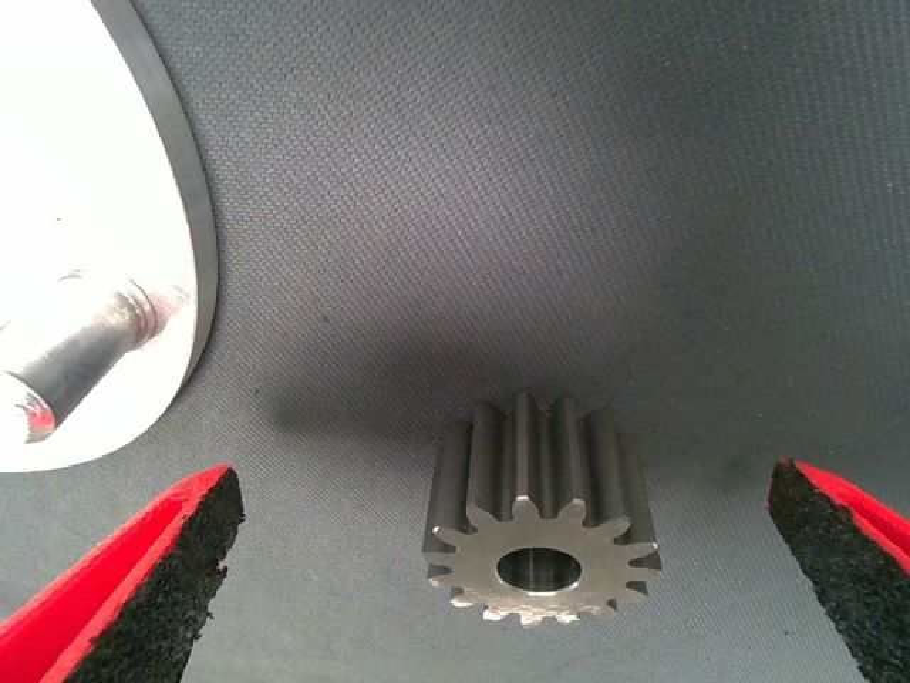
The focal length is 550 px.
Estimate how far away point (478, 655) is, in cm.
16.8
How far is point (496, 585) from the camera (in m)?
0.10
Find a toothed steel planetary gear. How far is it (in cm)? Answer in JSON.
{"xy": [542, 530], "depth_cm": 8.8}
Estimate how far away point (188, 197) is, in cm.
7.8
